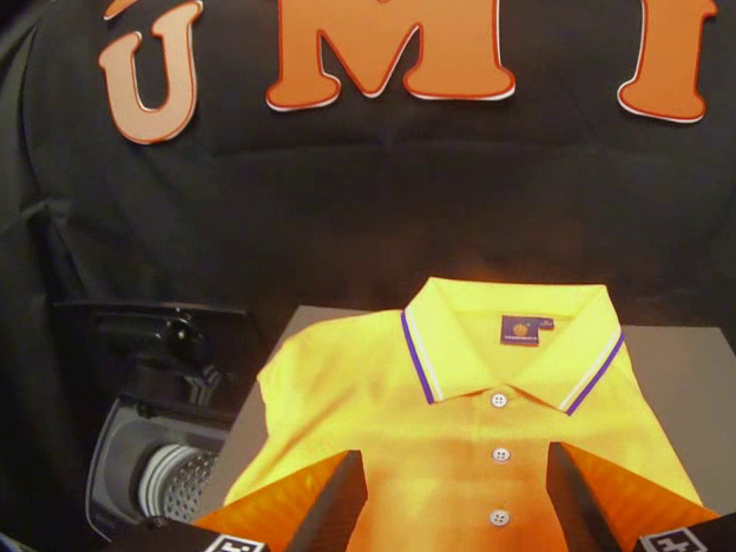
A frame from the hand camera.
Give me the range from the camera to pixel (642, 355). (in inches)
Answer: It's about 10.3 inches away.
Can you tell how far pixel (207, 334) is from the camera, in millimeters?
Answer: Depth: 403 millimeters.
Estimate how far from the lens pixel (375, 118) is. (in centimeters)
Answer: Maybe 56.4 centimeters.
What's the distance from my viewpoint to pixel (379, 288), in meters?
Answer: Estimated at 0.796 meters.
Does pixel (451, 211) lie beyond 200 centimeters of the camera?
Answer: No.
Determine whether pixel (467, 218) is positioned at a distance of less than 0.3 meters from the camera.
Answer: No.
